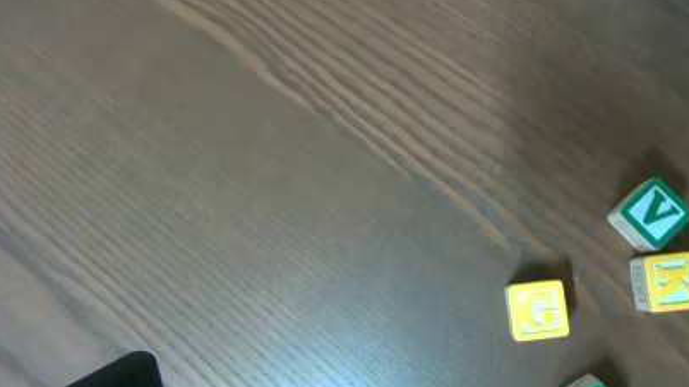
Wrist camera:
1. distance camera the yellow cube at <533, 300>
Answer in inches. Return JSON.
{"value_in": 12.0}
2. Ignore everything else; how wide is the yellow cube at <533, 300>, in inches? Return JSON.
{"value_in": 1.2}
